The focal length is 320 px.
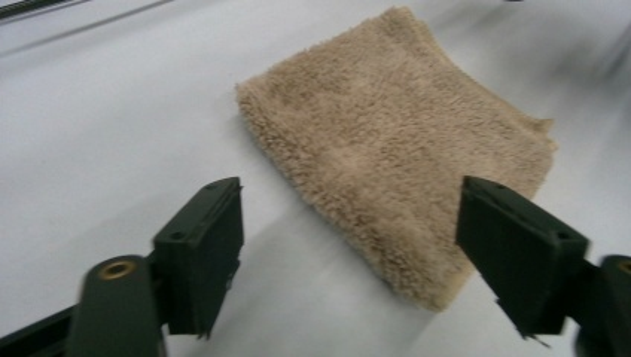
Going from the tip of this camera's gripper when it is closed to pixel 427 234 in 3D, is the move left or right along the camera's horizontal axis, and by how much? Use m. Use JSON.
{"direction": "right", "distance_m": 0.036}

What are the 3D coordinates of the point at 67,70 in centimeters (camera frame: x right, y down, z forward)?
(-12.0, -5.2, 15.4)

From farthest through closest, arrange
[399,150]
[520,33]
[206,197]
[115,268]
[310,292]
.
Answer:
[520,33], [399,150], [310,292], [206,197], [115,268]

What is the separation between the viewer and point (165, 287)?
0.065 metres

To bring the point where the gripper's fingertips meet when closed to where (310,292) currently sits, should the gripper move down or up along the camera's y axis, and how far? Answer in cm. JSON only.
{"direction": "down", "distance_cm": 3.8}

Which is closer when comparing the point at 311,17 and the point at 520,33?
the point at 311,17

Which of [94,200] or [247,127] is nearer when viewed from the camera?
[94,200]

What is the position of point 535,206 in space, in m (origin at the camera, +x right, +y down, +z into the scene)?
(0.054, 0.007, 0.079)

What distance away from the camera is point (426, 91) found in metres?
0.173

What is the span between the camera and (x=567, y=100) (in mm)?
218

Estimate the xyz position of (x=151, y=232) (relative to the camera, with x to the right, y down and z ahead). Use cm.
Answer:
(-6.5, 2.1, 12.7)

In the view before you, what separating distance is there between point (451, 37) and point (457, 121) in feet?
0.311

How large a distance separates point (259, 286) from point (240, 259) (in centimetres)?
1.3

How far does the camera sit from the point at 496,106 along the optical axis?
0.589ft

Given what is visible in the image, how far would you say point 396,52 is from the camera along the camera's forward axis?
0.599ft

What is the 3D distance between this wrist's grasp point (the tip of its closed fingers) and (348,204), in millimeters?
19

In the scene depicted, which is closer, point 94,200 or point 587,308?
point 587,308

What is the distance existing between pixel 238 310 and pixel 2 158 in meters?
0.114

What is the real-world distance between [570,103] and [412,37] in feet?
0.405

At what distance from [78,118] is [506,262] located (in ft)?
0.571

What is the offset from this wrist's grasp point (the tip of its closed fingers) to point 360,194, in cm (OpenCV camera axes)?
(0.9, -0.1, 2.0)

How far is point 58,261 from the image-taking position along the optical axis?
0.117m

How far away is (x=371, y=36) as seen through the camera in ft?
0.592

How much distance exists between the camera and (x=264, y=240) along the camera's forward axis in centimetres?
13.5

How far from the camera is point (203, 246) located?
68 mm

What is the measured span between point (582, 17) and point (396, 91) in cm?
23.6

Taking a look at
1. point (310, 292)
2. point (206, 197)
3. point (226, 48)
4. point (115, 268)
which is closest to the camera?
point (115, 268)
